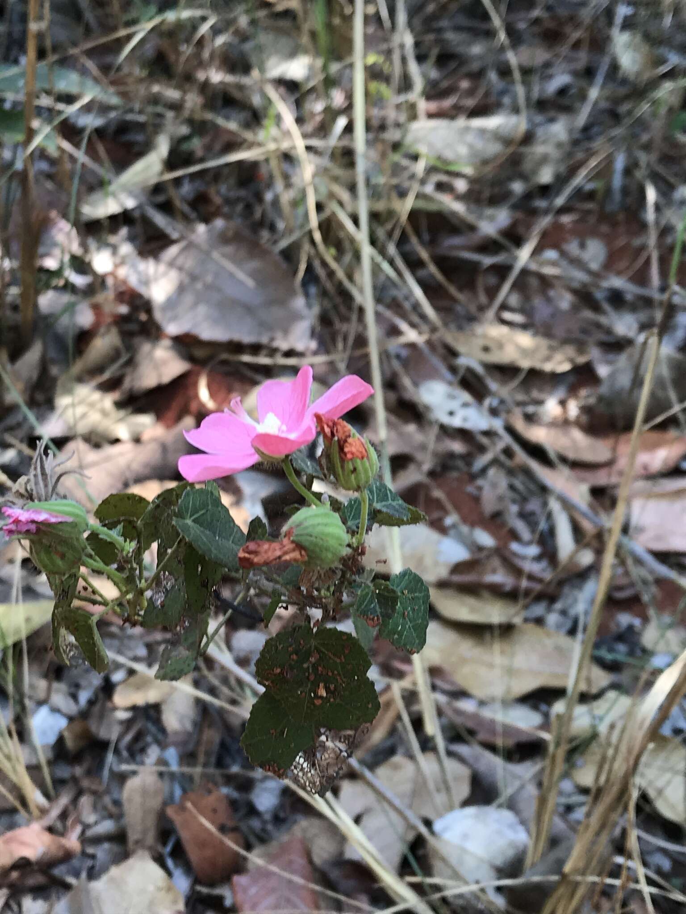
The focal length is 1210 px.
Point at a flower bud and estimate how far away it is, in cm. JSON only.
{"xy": [348, 455], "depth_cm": 29.3}
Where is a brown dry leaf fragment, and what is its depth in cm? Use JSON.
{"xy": [506, 660], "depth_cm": 59.9}
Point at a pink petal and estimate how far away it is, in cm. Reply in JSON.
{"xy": [212, 466], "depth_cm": 29.8}
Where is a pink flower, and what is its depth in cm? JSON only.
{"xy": [270, 429], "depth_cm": 32.3}
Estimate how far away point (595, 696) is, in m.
0.593
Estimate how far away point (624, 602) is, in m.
0.651
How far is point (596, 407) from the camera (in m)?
0.774
